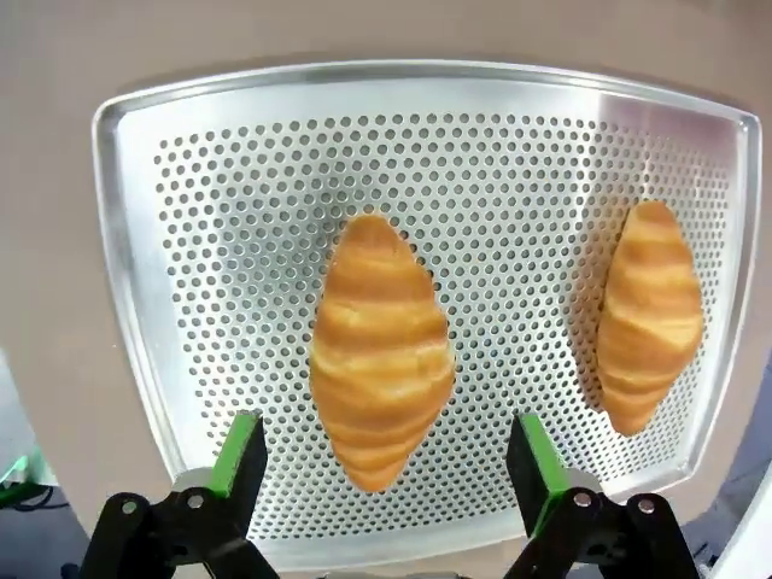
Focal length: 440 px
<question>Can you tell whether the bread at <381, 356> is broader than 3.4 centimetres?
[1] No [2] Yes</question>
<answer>[2]</answer>
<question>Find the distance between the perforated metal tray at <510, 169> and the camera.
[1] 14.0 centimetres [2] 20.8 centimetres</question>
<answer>[2]</answer>
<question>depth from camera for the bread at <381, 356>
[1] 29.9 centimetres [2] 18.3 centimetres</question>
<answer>[2]</answer>
